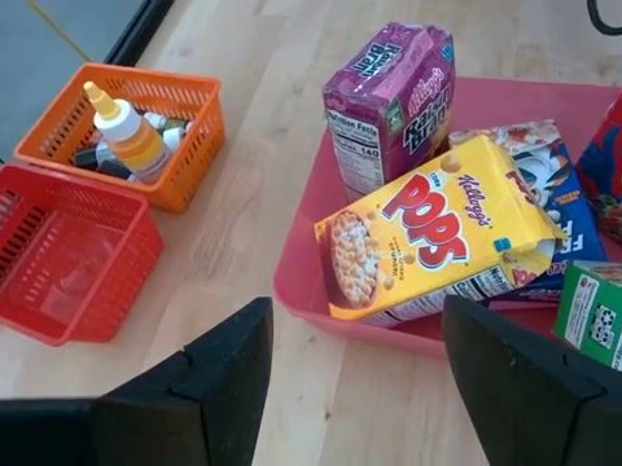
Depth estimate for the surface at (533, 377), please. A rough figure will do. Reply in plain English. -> It's 7 centimeters away.
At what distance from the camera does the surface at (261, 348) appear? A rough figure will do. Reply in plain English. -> The camera is 9 centimeters from the surface at (261, 348).
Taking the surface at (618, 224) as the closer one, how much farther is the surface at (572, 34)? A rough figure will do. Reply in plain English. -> Looks like 11 centimeters.
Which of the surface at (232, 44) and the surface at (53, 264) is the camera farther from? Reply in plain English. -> My answer is the surface at (232, 44).
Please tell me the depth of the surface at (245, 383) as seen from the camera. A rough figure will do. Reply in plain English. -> About 8 centimeters from the camera.
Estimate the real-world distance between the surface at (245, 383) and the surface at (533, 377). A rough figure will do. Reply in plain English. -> My estimate is 5 centimeters.
